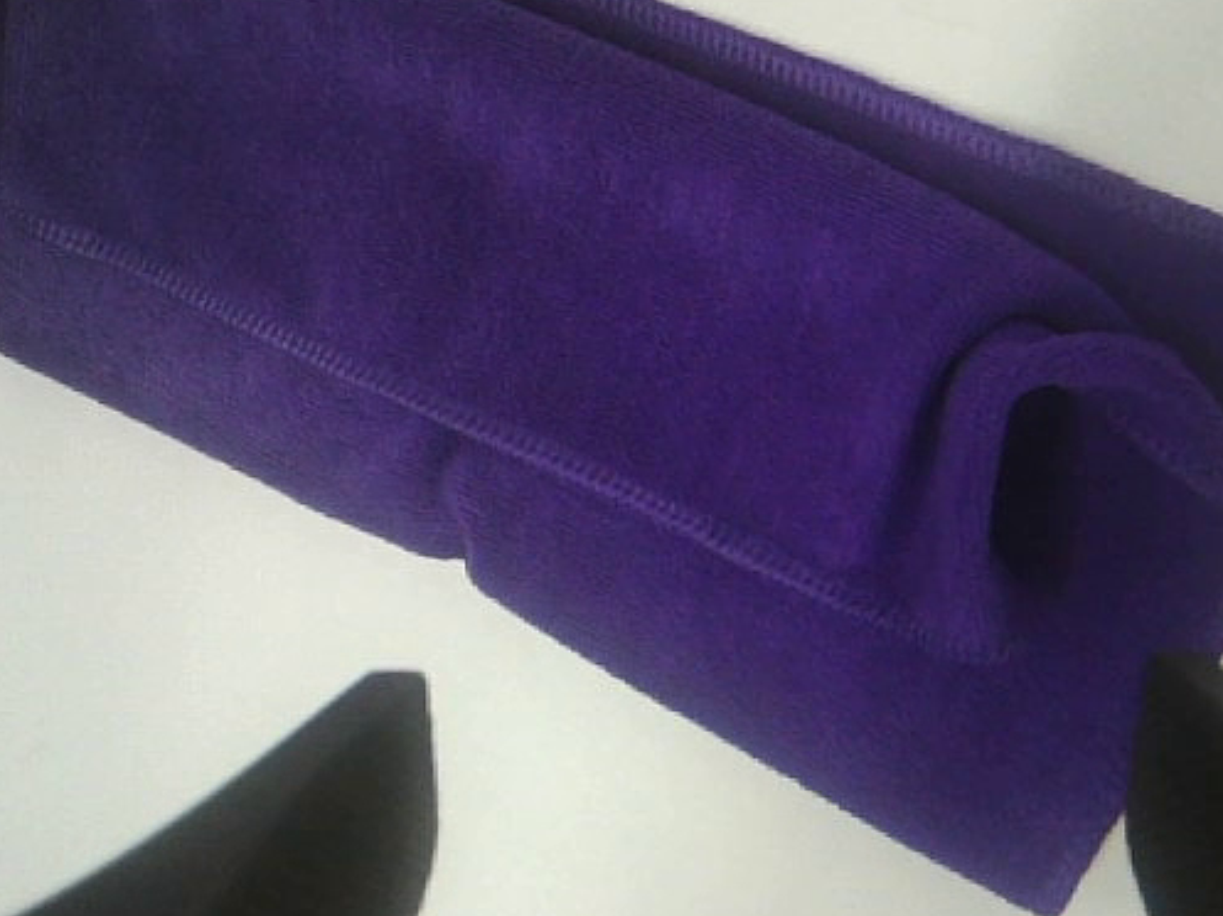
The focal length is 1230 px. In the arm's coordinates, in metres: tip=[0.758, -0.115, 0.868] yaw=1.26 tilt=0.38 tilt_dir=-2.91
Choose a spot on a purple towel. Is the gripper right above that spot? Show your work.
Purple towel: at (601, 304)
Going straight down, the gripper lands at: (888, 566)
Gap right in the picture ≈ -0.060 m
Gap up in the picture ≈ 0.052 m
Picture right, in the arm's axes = (cos(yaw), sin(yaw)) = (cos(1.26), sin(1.26)) = (0.306, 0.952)
Picture up, in the arm's axes = (-sin(yaw), cos(yaw)) = (-0.952, 0.306)
Move = gap right × picture right + gap up × picture up = -0.060 × (0.306, 0.952) + 0.052 × (-0.952, 0.306) = (-0.068, -0.041) m
Goal = tip + move = (0.758, -0.115) + (-0.068, -0.041) = (0.690, -0.156) m
Distance to move = √((-0.068)² + (-0.041)²) = 0.079 m
Lined up (within 0.02 m)? 0.079 ≥ 0.02, so no
